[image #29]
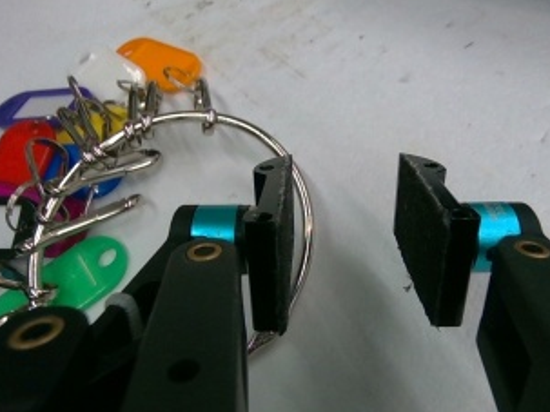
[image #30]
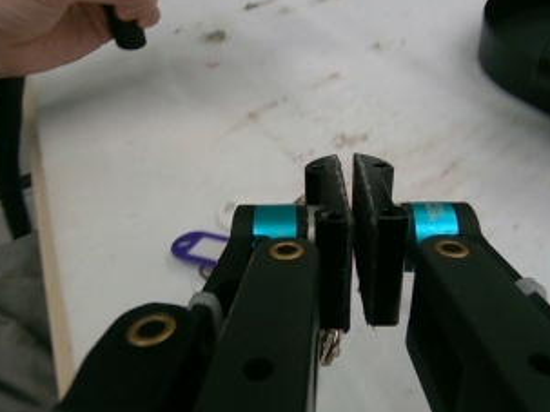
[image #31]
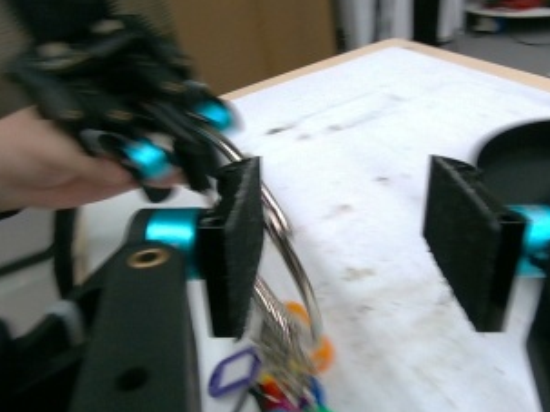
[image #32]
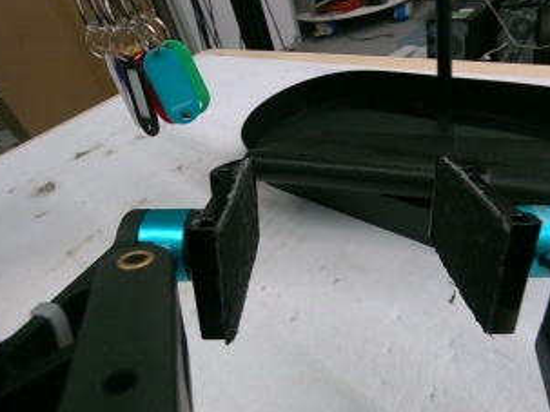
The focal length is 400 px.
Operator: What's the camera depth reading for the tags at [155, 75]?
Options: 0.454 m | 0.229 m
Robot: 0.229 m
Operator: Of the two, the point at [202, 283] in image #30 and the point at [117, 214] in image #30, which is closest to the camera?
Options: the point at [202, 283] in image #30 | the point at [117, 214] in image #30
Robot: the point at [202, 283] in image #30
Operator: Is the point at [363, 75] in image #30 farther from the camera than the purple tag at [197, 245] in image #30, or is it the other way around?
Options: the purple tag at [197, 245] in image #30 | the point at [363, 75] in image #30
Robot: the point at [363, 75] in image #30
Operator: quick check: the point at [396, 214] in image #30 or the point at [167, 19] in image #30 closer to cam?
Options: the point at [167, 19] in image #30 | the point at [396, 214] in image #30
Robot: the point at [396, 214] in image #30
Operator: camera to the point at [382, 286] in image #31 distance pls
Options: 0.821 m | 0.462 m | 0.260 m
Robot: 0.260 m
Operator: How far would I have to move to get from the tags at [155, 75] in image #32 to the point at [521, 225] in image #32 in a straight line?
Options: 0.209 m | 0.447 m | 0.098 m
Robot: 0.209 m
